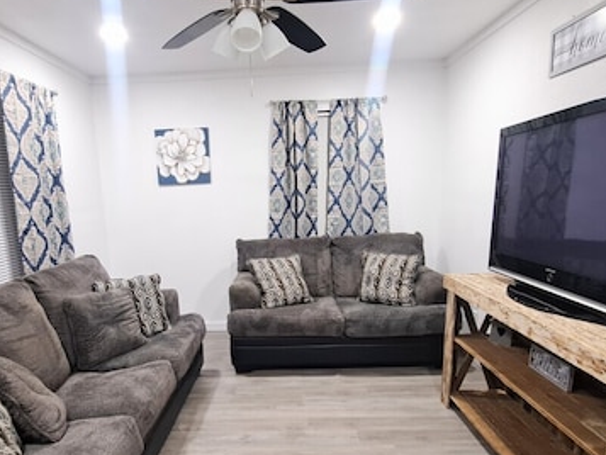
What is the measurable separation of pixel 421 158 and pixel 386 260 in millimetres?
1227

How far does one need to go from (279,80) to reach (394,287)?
2.20 metres

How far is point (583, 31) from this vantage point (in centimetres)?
241

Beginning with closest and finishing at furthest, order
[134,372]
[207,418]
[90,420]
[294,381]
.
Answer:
1. [90,420]
2. [134,372]
3. [207,418]
4. [294,381]

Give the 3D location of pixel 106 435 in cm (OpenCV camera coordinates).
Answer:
(-79, 84, 158)

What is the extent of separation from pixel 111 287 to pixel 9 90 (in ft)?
4.79

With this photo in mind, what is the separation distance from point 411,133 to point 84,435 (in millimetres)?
3683

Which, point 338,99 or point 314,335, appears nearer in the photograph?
point 314,335

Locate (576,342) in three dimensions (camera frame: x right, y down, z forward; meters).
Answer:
(0.94, 0.41, 1.49)

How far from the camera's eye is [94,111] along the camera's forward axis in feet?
13.7

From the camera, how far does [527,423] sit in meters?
2.16

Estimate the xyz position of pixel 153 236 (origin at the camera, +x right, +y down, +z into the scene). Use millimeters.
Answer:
(-1541, 120, 4279)

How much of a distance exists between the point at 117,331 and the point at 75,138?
218 centimetres

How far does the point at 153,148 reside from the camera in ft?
13.8

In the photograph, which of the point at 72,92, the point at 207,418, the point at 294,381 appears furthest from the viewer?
the point at 72,92

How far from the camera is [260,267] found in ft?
11.6

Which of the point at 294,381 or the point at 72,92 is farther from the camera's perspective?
the point at 72,92

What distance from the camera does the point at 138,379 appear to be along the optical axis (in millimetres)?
2048

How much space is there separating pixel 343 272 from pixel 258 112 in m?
1.72

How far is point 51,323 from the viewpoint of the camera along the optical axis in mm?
2275

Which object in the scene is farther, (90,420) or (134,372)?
(134,372)

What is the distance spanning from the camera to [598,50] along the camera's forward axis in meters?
2.30

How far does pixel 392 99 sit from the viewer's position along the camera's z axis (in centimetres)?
421
